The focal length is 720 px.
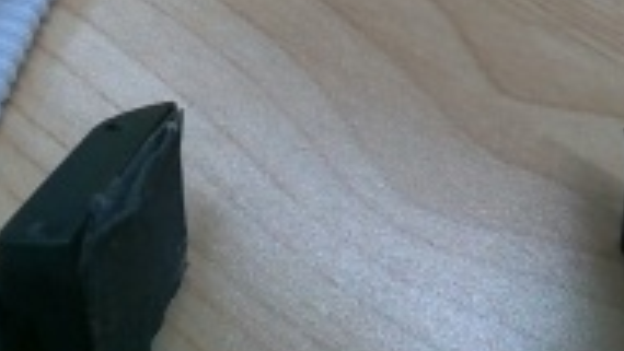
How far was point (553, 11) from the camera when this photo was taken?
122mm

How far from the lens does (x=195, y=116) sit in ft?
0.39

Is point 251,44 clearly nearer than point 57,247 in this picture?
No

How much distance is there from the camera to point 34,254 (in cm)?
6.4

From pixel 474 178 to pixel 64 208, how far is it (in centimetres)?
6.4

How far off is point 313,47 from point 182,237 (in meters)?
0.04

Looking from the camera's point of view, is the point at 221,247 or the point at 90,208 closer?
the point at 90,208

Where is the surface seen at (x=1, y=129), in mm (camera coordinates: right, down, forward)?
(-51, -8, 119)

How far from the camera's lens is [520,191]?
0.11m

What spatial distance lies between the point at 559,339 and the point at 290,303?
0.04 meters

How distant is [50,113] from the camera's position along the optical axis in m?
0.12

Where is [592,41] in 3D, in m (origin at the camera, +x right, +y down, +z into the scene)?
(0.048, -0.023, 0.119)

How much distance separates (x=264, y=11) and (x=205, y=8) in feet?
0.04

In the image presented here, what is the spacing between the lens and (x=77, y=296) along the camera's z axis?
0.07 m

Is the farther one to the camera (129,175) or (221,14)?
(221,14)

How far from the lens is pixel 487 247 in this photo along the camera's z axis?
0.11 metres

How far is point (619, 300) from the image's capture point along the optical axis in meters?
0.10

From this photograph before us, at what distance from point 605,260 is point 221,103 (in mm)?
65

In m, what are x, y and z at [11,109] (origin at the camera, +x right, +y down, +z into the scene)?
(-0.050, -0.011, 0.120)

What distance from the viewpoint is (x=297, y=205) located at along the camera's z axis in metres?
0.11
